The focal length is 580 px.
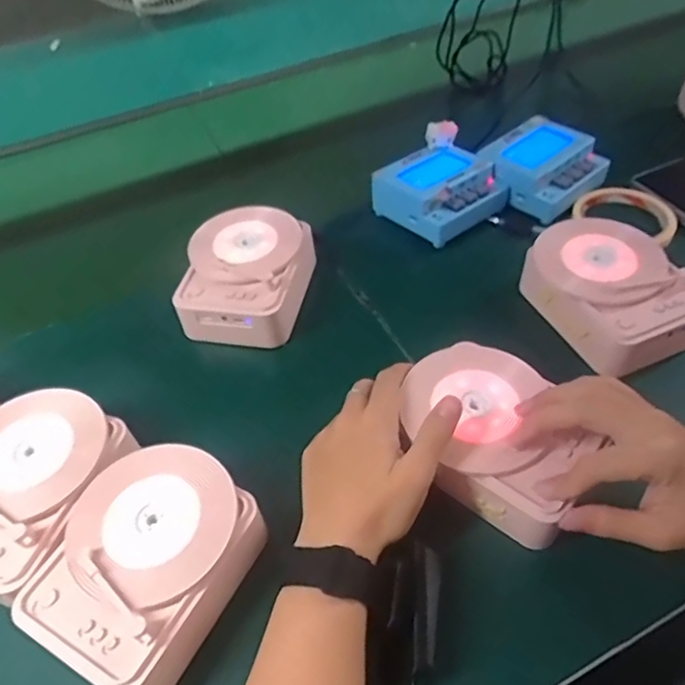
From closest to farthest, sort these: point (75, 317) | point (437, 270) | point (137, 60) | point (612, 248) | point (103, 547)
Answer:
point (103, 547) < point (612, 248) < point (437, 270) < point (75, 317) < point (137, 60)

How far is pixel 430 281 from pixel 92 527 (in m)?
0.361

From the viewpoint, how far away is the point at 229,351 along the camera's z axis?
506mm

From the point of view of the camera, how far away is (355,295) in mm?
538

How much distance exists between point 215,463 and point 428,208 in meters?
0.316

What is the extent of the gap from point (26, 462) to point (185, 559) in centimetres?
13.9

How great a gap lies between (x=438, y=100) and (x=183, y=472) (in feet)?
2.210

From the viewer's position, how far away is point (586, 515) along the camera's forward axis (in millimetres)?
325

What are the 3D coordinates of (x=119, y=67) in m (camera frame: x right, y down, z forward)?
(-0.423, -0.523, 1.094)

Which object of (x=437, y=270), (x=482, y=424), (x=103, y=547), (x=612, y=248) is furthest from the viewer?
(x=437, y=270)

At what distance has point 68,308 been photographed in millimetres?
860

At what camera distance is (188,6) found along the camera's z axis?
1128mm

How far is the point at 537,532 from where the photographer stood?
0.354m

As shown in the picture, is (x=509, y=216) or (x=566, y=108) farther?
(x=566, y=108)

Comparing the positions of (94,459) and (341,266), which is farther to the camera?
(341,266)

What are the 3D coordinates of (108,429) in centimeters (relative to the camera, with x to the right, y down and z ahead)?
(-16.2, 6.1, 40.0)

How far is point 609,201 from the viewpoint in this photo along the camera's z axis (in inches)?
23.31

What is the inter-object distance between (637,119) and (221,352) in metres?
0.615

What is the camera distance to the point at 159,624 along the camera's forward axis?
31.6cm

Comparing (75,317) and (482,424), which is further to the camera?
(75,317)

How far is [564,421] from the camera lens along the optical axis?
339mm

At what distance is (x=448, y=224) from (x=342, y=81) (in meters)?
0.626

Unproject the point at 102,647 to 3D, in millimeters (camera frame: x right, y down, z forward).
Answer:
(-129, 164, 310)
